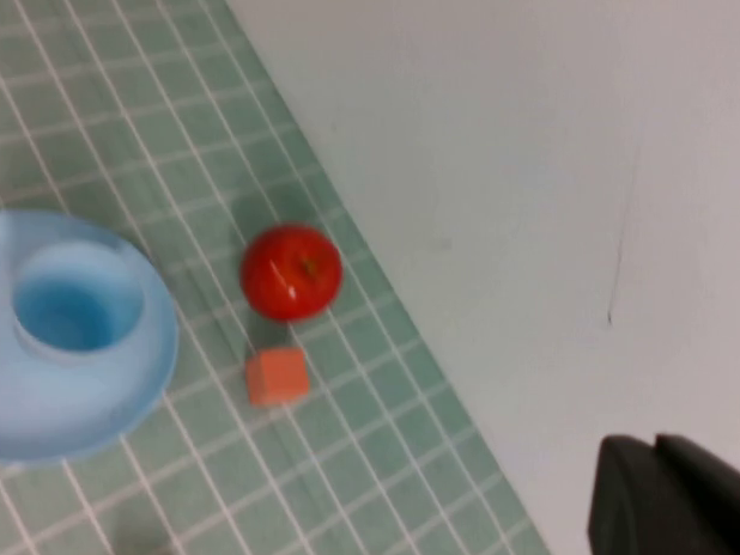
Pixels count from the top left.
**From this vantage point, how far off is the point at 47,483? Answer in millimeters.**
~483 millimeters.

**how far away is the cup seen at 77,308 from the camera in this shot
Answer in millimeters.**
~518 millimeters.

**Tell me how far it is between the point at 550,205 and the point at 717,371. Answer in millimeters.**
~152 millimeters.

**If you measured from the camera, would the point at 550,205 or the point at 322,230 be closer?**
The point at 550,205.

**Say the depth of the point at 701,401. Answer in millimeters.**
~477 millimeters.

